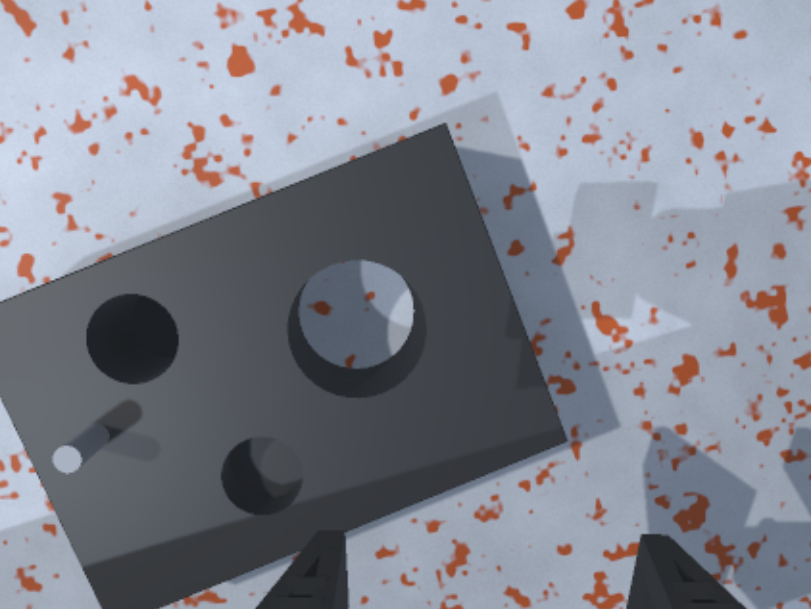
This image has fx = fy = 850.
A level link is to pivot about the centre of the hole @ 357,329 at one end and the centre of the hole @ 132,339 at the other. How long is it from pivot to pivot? 6 cm
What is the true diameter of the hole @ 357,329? 4 cm
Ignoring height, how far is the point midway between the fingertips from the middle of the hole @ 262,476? 5 cm
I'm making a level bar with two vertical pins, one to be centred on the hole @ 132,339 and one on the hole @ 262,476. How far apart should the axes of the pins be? 5 cm
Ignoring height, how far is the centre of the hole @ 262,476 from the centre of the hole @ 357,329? 5 cm
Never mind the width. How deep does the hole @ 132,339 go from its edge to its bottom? 5 cm
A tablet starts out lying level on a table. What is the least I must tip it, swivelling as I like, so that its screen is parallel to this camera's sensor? 6 deg
